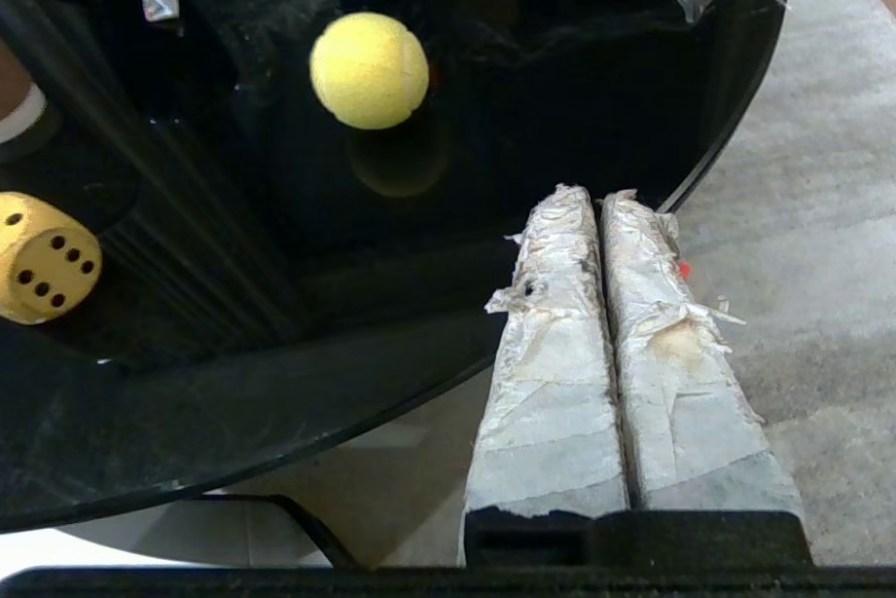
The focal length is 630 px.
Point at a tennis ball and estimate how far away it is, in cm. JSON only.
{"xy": [368, 58], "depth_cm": 34.1}
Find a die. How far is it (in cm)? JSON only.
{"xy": [14, 255], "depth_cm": 29.3}
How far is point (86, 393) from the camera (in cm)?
30.3
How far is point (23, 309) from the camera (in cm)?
30.4
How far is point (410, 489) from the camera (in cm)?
67.5
